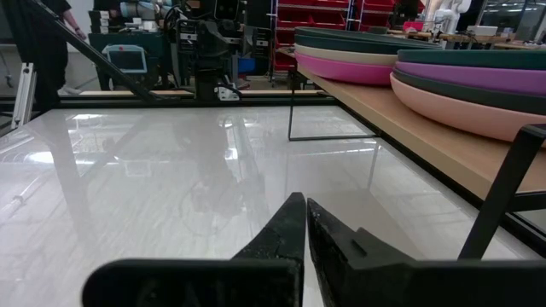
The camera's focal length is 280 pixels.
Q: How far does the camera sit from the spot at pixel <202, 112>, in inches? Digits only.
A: 25.5
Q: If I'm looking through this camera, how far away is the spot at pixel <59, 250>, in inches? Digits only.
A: 10.8
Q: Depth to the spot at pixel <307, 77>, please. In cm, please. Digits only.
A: 37.6
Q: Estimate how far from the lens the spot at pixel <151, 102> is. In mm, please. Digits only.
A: 663
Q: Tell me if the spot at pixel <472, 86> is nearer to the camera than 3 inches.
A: no
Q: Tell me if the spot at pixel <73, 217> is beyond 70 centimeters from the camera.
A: no
